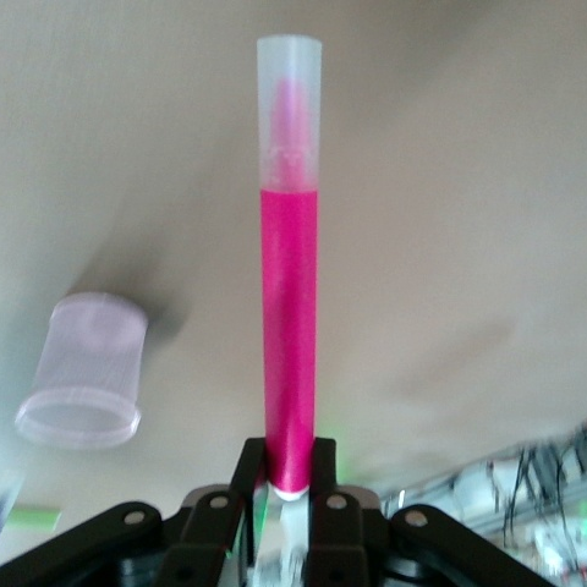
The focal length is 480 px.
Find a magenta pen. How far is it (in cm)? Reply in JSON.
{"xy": [287, 330], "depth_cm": 11.9}
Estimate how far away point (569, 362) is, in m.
0.606
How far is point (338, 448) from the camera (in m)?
0.752
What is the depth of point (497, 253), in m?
0.423
